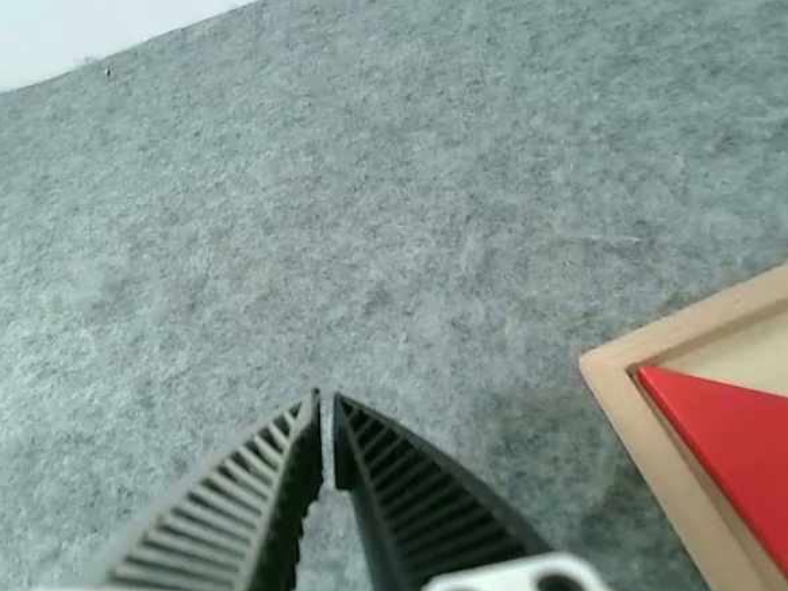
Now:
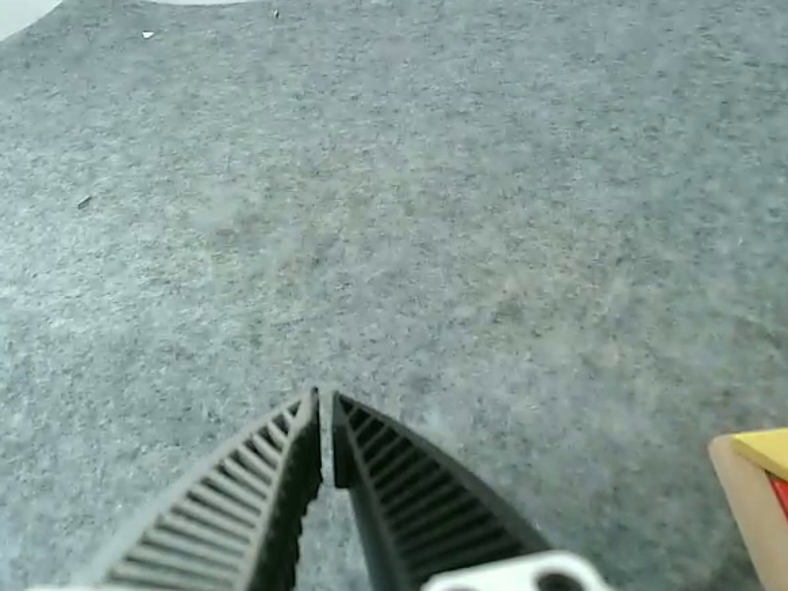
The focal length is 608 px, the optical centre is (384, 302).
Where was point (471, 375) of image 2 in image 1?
[355, 372]
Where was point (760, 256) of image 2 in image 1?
[592, 174]
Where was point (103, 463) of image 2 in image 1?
[27, 573]
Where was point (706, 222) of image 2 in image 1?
[539, 157]
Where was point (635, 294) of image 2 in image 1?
[489, 245]
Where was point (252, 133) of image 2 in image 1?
[107, 198]
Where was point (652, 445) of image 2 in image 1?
[530, 386]
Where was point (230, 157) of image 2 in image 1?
[90, 228]
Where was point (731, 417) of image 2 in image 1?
[595, 336]
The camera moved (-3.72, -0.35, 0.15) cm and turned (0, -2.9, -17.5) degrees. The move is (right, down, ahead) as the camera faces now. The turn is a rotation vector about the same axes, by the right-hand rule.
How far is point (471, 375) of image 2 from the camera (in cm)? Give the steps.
Match in image 1: (355, 372)
Lens distortion: small
With the camera's turn undone = (355, 372) rotated by (0, 2.9, 17.5) degrees = (366, 365)
Parallax in x = 366 - 471 = -105 px
Pixels from centre = 366 - 384 = -18 px
Depth = (focal length * move right - pixels from centre * move ahead) / parallax = (608 * (-3.72) - (-18) * 0.15) / (-105) = (-2261.76 - (-2.7)) / (-105) = -2259.06 / (-105) = 21.5 cm
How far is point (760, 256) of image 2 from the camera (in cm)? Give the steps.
Match in image 1: (592, 174)
Lens distortion: small
With the camera's turn undone = (592, 174) rotated by (0, 2.9, 17.5) degrees = (656, 246)
Parallax in x = 656 - 760 = -104 px
Pixels from centre = 656 - 384 = 272 px
Depth = (focal length * move right - pixels from centre * move ahead) / parallax = (608 * (-3.72) - 272 * 0.15) / (-104) = (-2261.76 - 40.8) / (-104) = -2302.56 / (-104) = 22.1 cm
